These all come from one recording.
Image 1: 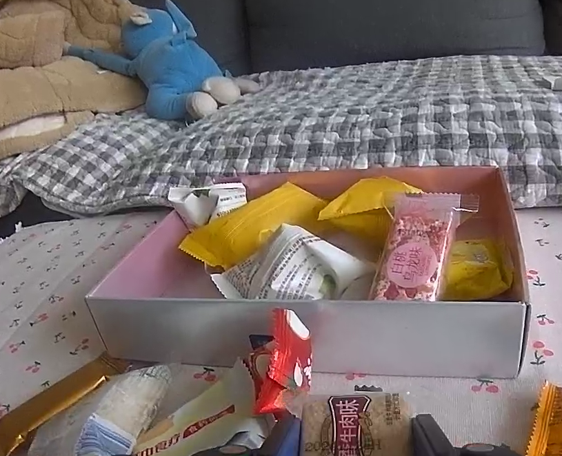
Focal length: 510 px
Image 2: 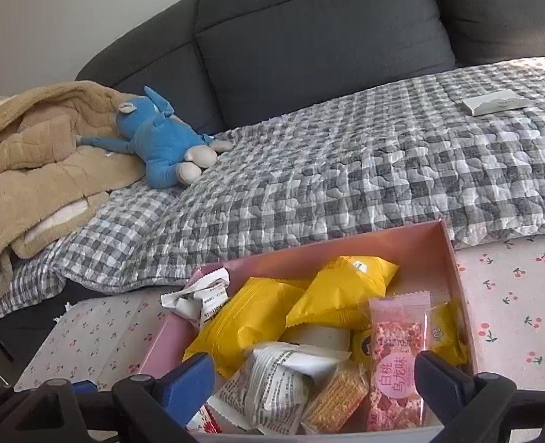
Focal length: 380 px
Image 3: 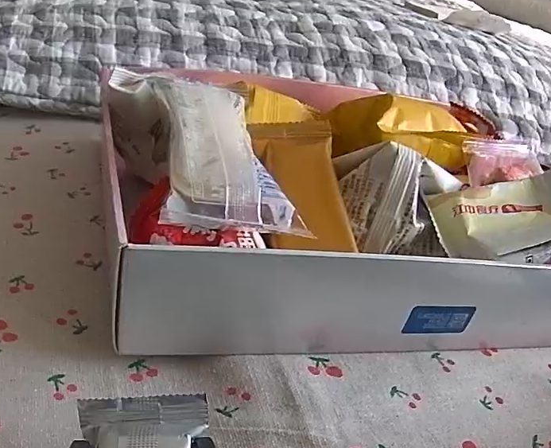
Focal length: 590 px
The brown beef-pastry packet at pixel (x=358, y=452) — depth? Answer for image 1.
12.0 centimetres
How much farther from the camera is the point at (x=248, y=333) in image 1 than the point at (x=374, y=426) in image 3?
7.0 centimetres
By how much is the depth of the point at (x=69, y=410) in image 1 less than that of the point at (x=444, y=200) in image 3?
3.9 centimetres
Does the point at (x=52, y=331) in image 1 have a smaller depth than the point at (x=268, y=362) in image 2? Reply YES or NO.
NO
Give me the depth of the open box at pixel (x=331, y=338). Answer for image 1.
25.0 centimetres
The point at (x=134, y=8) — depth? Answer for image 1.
102.4 centimetres
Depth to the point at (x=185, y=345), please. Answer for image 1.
28.4 centimetres
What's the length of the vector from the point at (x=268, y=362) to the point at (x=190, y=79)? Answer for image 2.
86.8 centimetres
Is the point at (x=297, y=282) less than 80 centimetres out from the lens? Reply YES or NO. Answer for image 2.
YES
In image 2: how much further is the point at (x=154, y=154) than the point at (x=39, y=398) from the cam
70.5 centimetres
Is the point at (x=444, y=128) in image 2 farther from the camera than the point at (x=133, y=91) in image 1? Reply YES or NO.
NO
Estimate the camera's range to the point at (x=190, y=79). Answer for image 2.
93.4 centimetres
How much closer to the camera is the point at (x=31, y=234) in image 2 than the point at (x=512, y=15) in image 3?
24.9 centimetres
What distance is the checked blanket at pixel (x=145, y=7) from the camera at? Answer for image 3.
42.5 centimetres
